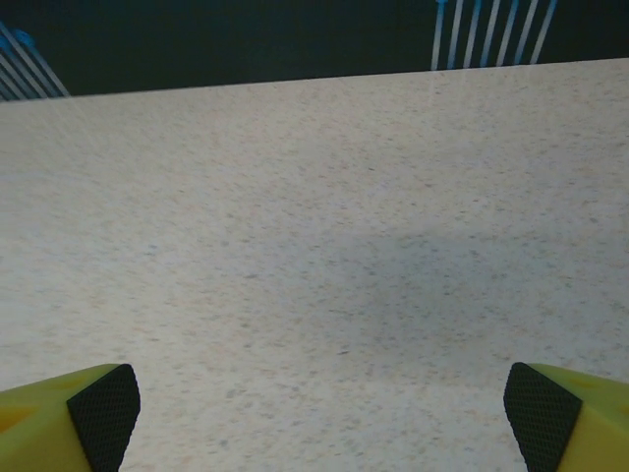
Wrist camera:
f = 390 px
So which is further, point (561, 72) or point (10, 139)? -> point (10, 139)
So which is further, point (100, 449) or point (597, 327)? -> point (597, 327)
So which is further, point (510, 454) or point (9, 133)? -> point (9, 133)
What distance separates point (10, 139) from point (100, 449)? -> about 0.585 metres
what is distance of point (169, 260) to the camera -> about 0.353 metres
